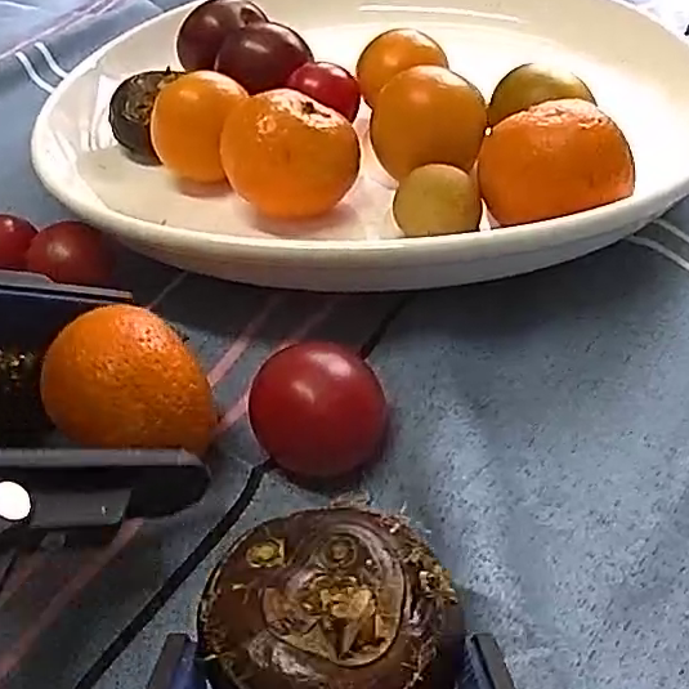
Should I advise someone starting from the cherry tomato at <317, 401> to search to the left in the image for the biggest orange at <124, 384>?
yes
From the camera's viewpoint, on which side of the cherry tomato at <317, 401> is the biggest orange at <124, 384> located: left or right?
left
